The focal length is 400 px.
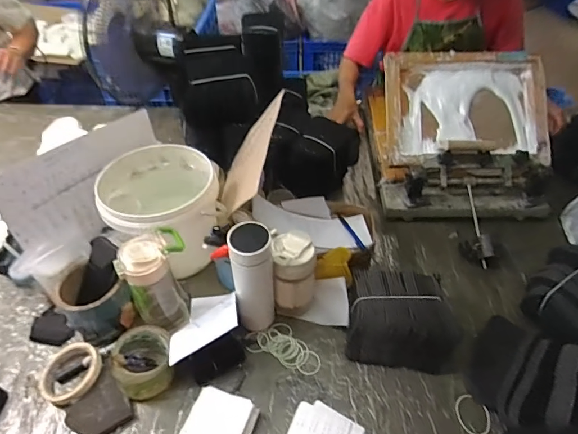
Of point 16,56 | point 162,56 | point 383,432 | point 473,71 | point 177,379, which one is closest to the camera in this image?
point 383,432

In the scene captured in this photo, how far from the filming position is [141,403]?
2.088 feet

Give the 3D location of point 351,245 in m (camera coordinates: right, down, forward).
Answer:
(0.119, 0.054, 0.746)

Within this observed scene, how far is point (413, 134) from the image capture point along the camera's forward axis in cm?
90.3

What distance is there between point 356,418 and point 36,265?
57.8cm

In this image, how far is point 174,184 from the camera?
31.23 inches

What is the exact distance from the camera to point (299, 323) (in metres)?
0.739

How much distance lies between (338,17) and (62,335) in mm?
1919

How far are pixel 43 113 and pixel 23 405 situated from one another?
0.902m

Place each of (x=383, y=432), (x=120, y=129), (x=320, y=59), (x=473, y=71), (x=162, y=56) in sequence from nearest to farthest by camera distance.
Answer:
(x=383, y=432) < (x=120, y=129) < (x=473, y=71) < (x=162, y=56) < (x=320, y=59)

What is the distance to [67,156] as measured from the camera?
2.366 feet

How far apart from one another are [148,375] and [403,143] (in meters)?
0.689

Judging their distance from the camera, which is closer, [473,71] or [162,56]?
[473,71]

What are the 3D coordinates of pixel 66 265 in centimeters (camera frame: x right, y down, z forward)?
(-38.5, 8.4, 69.9)

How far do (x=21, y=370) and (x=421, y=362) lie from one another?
66.3cm

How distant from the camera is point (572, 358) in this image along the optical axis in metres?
0.594

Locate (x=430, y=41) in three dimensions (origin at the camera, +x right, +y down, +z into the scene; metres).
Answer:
(0.404, -0.501, 1.108)

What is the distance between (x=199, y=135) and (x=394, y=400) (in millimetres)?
678

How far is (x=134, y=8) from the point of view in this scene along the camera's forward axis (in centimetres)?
114.9

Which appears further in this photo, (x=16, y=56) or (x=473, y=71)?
(x=16, y=56)

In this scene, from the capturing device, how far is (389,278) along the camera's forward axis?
0.697 m

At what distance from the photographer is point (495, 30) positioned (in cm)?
107.6

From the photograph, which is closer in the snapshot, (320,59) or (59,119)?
(59,119)
